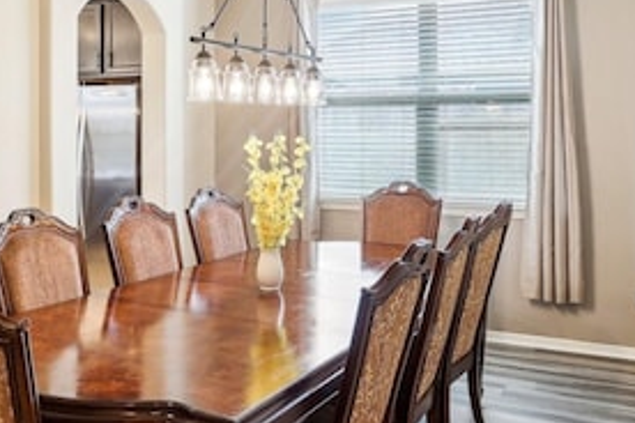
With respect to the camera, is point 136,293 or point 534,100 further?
point 534,100

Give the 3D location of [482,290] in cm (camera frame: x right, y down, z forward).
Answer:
(69, 33, 350)

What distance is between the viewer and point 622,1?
4707 millimetres

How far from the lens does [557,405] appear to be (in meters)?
4.08

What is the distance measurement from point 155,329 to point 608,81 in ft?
11.2

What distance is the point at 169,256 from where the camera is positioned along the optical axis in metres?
3.58

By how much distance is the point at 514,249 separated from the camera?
518cm

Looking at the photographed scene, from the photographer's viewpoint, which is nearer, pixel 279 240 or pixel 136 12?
pixel 279 240

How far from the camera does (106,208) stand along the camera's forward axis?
17.0ft

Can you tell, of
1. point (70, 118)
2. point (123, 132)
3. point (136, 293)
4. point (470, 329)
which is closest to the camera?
point (136, 293)

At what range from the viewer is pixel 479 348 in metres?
3.78

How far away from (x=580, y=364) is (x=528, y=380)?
49 cm

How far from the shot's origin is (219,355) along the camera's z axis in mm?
2230

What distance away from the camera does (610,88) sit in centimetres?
479

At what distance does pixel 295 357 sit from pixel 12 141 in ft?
8.56

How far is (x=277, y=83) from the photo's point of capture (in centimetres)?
333

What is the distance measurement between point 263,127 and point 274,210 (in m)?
2.79

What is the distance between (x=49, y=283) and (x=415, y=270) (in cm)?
142

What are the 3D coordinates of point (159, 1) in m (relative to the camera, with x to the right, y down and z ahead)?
(-1.07, -1.42, 5.12)

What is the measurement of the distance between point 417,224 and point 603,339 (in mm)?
1403

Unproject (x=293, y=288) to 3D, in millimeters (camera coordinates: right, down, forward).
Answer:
(-104, 294, 3141)

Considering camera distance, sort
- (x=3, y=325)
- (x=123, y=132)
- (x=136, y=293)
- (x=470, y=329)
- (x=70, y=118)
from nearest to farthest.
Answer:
(x=3, y=325)
(x=136, y=293)
(x=470, y=329)
(x=70, y=118)
(x=123, y=132)

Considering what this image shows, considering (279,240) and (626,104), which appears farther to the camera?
(626,104)
